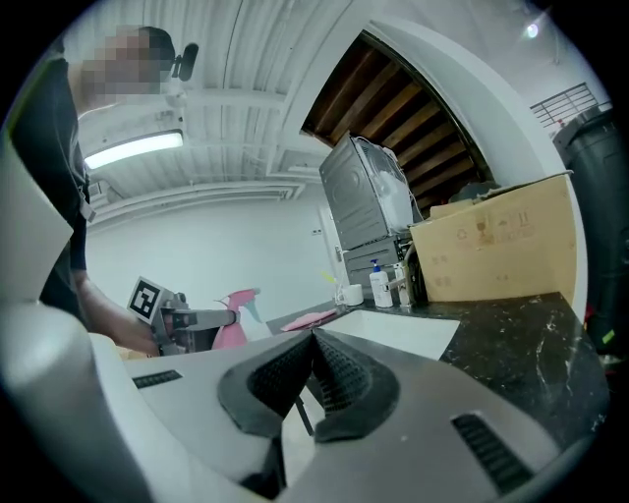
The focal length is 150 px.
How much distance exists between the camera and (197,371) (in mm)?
43

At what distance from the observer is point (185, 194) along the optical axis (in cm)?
164.0

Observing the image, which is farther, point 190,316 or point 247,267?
point 247,267

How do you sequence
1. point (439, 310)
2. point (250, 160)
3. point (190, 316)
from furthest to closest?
1. point (250, 160)
2. point (439, 310)
3. point (190, 316)

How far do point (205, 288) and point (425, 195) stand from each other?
3601 millimetres

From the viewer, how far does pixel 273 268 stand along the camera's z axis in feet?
7.931

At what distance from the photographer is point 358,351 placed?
0.070 metres

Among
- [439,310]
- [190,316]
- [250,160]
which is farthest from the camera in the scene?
[250,160]

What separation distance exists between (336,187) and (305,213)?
1713 millimetres

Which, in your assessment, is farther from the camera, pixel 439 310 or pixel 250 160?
pixel 250 160

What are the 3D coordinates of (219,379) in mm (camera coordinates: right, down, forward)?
(-39, 50, 43)

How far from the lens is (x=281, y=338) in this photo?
94mm

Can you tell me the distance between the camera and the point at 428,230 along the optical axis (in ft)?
1.353

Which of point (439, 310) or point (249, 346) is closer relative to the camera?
point (249, 346)

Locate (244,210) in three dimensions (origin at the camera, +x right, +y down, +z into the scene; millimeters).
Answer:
(-1232, -782, 2345)

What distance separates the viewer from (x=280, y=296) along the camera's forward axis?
2.396 meters

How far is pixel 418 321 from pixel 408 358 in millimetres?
456

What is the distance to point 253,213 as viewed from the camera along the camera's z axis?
2401 millimetres

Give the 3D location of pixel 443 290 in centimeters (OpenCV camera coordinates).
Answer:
(43.3, 11.6, 40.6)

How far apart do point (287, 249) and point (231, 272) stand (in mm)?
1004

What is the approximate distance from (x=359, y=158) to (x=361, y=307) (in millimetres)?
930

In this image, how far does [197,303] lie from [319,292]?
206.6 cm

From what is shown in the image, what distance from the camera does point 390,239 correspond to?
82.9cm
